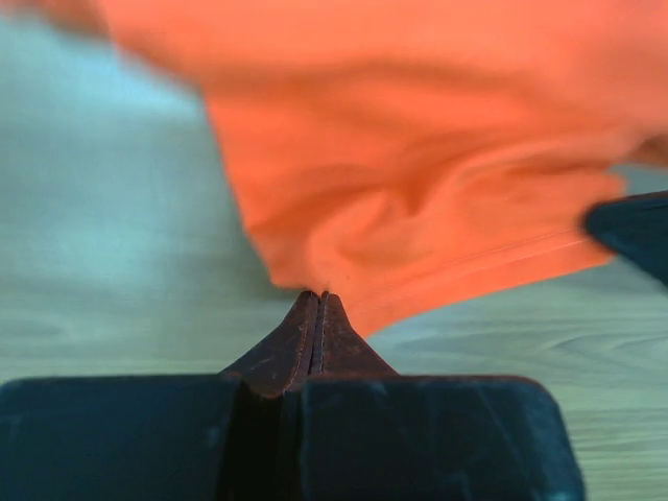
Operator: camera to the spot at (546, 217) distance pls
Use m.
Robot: 0.180 m
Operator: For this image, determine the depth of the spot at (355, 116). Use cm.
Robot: 16.0 cm
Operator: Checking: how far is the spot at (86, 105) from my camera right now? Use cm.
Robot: 14.3 cm
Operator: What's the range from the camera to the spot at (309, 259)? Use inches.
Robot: 6.5 in
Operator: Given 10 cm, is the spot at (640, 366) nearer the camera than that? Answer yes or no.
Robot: No
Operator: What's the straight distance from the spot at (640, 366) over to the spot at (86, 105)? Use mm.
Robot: 326 mm
